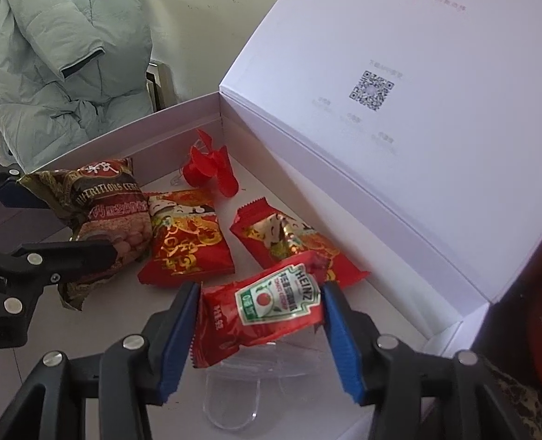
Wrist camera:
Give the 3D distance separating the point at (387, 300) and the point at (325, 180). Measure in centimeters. 7.9 cm
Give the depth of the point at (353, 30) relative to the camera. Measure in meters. 0.137 m
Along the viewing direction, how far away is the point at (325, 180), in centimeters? 15.6 cm
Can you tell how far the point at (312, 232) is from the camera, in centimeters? 16.2 cm
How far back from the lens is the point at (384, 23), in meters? 0.125 m
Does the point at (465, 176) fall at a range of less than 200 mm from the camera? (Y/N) Y
